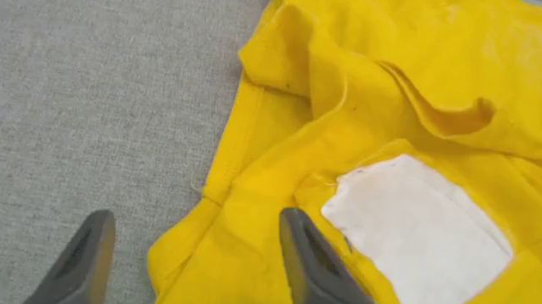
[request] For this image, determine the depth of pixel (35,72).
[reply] 18.0 cm
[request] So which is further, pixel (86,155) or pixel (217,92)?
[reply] Pixel (217,92)
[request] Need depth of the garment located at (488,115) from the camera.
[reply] 18.6 cm
